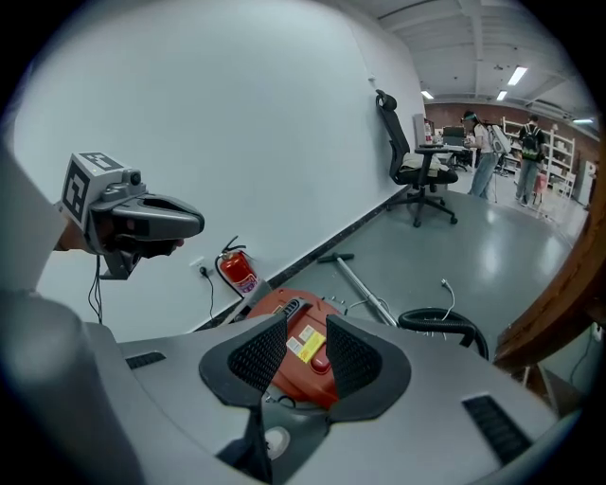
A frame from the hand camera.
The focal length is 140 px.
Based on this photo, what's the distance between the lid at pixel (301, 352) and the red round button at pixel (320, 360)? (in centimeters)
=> 4.0 centimetres
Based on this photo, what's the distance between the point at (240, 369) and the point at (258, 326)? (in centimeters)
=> 2.8 centimetres
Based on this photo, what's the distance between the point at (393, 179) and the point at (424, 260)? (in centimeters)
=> 76.5 centimetres
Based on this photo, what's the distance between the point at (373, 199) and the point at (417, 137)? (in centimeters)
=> 142.3 centimetres
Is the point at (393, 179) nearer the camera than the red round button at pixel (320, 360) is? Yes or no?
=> no
